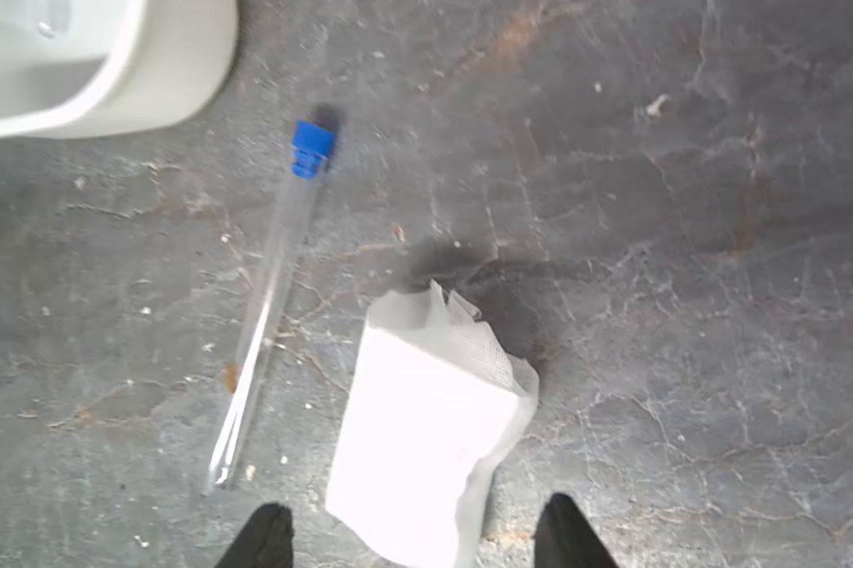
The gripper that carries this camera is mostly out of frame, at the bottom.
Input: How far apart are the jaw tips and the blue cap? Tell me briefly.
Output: About 6.2 inches.
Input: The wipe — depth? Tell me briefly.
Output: 6.7 inches.
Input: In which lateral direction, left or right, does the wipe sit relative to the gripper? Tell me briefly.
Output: Confirmed: right.
